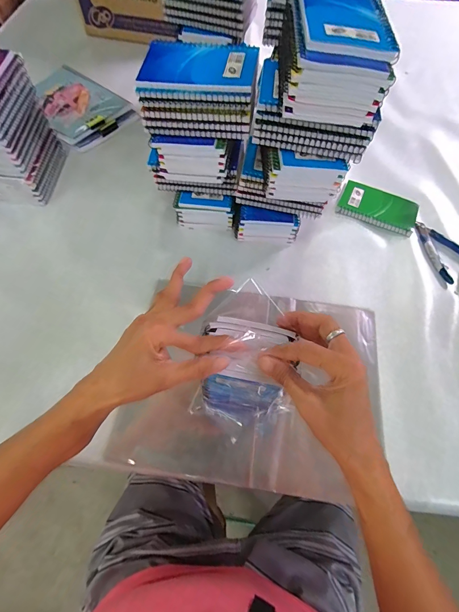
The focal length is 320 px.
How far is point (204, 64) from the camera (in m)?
0.359
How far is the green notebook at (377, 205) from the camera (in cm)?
55.4
